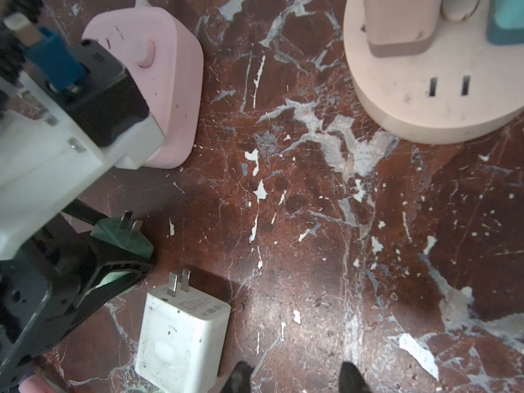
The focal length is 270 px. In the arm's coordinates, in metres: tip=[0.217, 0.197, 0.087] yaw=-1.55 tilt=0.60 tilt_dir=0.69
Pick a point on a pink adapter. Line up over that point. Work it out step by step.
Pink adapter: pixel (141, 34)
Spot straight below the gripper: (337, 306)
Offset right in the image ≈ -0.124 m
Offset up in the image ≈ 0.168 m
Image right, in the arm's axes = (cos(yaw), sin(yaw)) = (cos(-1.55), sin(-1.55)) = (0.021, -1.000)
Image up, in the arm's axes = (-sin(yaw), cos(yaw)) = (1.000, 0.021)
Move = offset right × image right + offset up × image up = -0.124 × (0.021, -1.000) + 0.168 × (1.000, 0.021) = (0.165, 0.128) m
New position = tip + move = (0.217, 0.197) + (0.165, 0.128) = (0.382, 0.325) m
Distance to move = √(0.165² + 0.128²) = 0.209 m
Lined up before the move (within 0.02 m)? 0.209 ≥ 0.02, so no
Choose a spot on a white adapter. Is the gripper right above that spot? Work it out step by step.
White adapter: pixel (186, 317)
Spot straight below the gripper: (337, 306)
Offset right in the image ≈ -0.090 m
Offset up in the image ≈ -0.007 m
Image right, in the arm's axes = (cos(yaw), sin(yaw)) = (cos(-1.55), sin(-1.55)) = (0.021, -1.000)
Image up, in the arm's axes = (-sin(yaw), cos(yaw)) = (1.000, 0.021)
Move = offset right × image right + offset up × image up = -0.090 × (0.021, -1.000) + (-0.007) × (1.000, 0.021) = (-0.009, 0.090) m
New position = tip + move = (0.217, 0.197) + (-0.009, 0.090) = (0.208, 0.287) m
Distance to move = √((-0.009)² + 0.090²) = 0.090 m
Lined up (within 0.02 m)? 0.090 ≥ 0.02, so no
